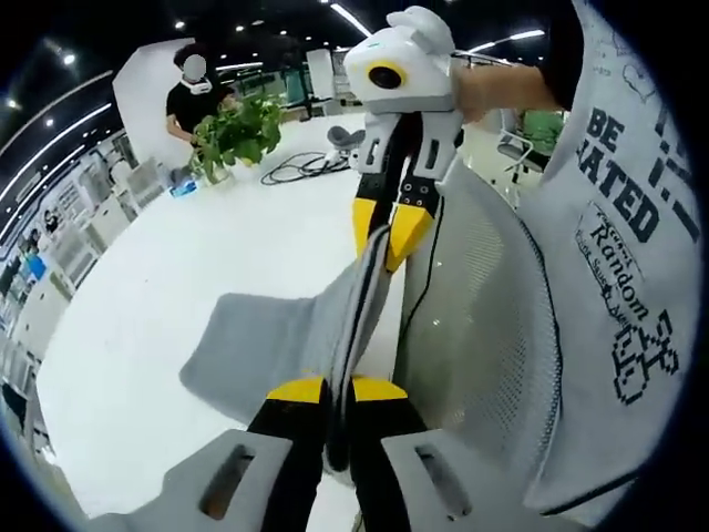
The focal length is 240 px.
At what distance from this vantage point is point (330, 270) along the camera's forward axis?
392mm

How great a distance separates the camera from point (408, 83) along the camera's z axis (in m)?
0.120

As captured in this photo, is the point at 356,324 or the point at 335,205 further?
the point at 335,205

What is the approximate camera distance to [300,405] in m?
0.077

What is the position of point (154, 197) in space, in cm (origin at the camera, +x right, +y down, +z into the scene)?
(-226.1, -82.7, 193.6)

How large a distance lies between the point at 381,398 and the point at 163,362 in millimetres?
397

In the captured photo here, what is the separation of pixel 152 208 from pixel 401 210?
3.895 ft

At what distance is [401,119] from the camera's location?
6.36 inches

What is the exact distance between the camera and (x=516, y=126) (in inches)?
56.77

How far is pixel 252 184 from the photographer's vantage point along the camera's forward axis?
0.709 meters

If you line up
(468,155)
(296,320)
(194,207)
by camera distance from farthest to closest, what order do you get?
1. (468,155)
2. (194,207)
3. (296,320)

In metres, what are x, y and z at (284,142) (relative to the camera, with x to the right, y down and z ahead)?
(-0.341, -0.666, 1.076)

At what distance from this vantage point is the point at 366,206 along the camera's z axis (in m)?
0.174

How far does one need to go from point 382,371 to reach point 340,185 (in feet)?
1.644

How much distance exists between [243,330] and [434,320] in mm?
272

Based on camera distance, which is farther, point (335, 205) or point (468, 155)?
point (468, 155)

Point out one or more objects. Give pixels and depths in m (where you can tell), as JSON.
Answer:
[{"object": "standing person", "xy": [194, 100], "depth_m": 1.041}, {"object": "black cable", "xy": [293, 169]}, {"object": "grey towel", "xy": [260, 343], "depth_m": 0.300}, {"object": "potted plant", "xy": [237, 131], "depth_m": 0.606}, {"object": "white table", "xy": [166, 255], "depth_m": 0.495}]

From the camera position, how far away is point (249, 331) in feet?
1.033
